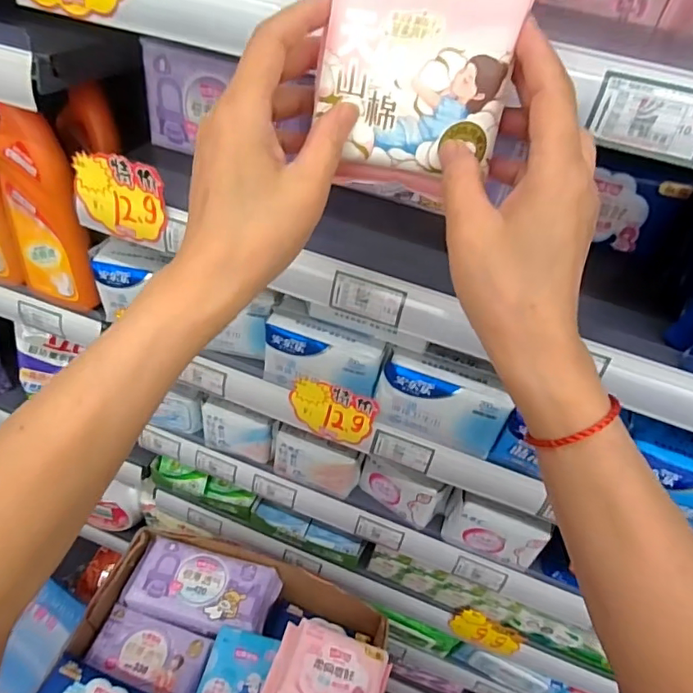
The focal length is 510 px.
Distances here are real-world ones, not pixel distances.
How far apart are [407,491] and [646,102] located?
466 millimetres

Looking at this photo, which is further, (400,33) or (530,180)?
(400,33)

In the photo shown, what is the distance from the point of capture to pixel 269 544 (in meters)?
0.832

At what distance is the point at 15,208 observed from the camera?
569 millimetres

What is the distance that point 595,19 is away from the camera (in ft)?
1.362

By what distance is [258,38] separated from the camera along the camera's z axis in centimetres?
24.4

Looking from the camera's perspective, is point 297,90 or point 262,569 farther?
point 262,569

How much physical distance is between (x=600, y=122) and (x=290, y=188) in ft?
0.637

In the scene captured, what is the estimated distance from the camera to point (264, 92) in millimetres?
243

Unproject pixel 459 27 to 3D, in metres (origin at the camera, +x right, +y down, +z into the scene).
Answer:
(0.052, -0.147, 0.255)

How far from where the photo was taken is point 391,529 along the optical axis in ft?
2.184

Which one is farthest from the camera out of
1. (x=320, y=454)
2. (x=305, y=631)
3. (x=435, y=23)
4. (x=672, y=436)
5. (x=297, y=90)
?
(x=320, y=454)

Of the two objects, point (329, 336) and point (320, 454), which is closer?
point (329, 336)

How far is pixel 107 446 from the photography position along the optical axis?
0.233m

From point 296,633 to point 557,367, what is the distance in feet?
1.601

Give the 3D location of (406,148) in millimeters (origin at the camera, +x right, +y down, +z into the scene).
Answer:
(31, -102, 281)

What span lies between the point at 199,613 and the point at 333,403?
351 mm

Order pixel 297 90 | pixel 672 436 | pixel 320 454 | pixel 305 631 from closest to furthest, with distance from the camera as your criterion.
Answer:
pixel 297 90 < pixel 672 436 < pixel 305 631 < pixel 320 454

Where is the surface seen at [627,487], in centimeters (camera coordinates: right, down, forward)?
(13.0, 6.6, 23.7)

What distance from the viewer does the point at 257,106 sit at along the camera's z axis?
24.1 centimetres

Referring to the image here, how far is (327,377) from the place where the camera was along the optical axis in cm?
53.1

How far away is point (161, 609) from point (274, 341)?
0.408 m

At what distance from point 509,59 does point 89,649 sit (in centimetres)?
74.8
